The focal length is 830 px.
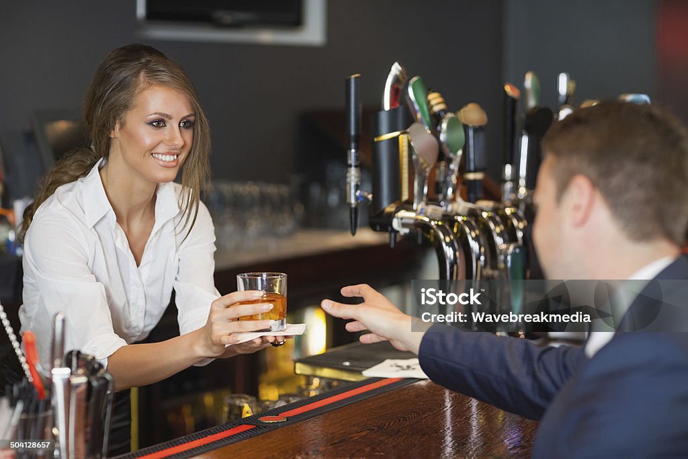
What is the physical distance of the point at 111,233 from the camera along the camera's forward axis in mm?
1938

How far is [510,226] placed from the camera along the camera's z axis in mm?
2176

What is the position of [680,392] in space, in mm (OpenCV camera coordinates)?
(426, 206, 1043)

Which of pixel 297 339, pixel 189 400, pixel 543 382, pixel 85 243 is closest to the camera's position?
pixel 543 382

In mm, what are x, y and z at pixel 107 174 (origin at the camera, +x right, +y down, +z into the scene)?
(-561, -131, 1962)

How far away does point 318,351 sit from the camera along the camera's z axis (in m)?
3.94

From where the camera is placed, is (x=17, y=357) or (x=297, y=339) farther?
(x=297, y=339)

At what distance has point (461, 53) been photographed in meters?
5.59

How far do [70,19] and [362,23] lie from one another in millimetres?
1925

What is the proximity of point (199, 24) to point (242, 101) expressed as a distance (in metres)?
0.44

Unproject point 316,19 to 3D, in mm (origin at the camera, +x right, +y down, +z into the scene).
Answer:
(-150, -1157, 4539)

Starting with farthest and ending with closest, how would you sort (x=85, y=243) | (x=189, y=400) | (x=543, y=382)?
(x=189, y=400) → (x=85, y=243) → (x=543, y=382)

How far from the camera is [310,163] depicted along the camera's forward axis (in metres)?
4.50

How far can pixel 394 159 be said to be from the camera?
1997 mm

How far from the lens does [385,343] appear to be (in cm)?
227

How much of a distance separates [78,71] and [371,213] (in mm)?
1794

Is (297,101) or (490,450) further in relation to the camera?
(297,101)

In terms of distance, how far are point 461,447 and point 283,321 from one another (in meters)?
0.44

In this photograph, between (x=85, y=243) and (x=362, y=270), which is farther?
(x=362, y=270)

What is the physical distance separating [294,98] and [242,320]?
2963 mm

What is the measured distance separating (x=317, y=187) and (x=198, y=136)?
2407 mm

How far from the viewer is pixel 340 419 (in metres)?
1.55

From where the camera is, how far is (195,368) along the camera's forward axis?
3.30 m
